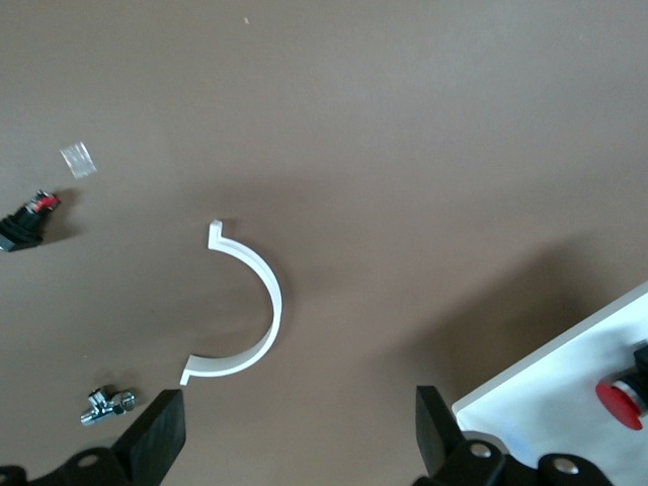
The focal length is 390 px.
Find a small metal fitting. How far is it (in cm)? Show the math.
Pixel: (106, 406)
Edges: (101, 388), (110, 414)
Apparent size = √((110 - 101)² + (414 - 388)²) = 28 px
True size ≈ 3.2 cm
Depth = focal length · true size / apparent size = 390 · 3.2 / 28 = 44.6 cm
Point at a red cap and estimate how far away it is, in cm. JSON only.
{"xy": [620, 400], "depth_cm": 30.7}
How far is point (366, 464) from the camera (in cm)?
51.5
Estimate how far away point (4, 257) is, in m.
0.417
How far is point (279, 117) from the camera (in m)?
0.390
